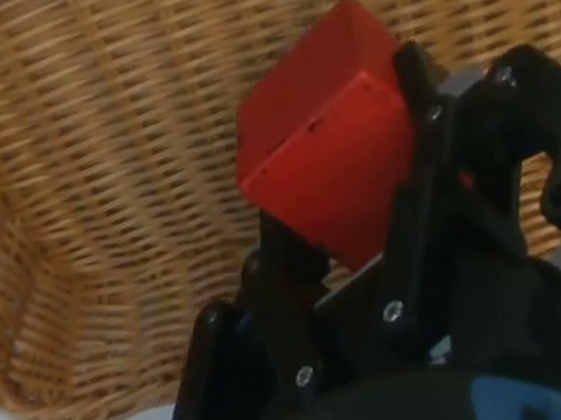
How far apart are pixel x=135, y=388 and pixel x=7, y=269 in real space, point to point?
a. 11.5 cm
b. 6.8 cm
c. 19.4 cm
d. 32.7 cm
b.
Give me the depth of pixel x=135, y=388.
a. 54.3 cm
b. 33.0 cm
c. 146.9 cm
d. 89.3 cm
b.
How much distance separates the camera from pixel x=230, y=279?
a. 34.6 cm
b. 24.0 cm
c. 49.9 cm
a.
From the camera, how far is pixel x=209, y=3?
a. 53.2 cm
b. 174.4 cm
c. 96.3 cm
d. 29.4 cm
d.
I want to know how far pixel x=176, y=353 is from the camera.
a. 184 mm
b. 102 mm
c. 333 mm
c.
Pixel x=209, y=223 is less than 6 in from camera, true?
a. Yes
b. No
b.
